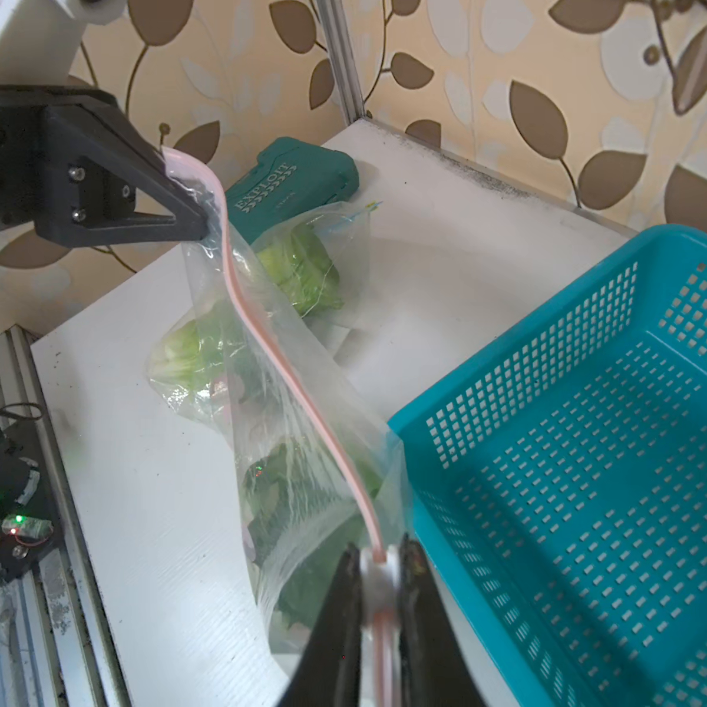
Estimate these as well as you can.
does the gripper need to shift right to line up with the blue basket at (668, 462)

Yes.

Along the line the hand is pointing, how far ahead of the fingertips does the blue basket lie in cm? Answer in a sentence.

The remaining forward travel before the fingers are even with the blue basket is 21.4 cm.

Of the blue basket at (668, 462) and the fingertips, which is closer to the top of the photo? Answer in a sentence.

The blue basket at (668, 462) is nearer the top of the photo than the fingertips.

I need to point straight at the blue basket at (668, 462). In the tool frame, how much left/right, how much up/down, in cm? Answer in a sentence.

The alignment correction needed for the blue basket at (668, 462) in the gripper frame is 26.2 cm to the right and 15.8 cm down.

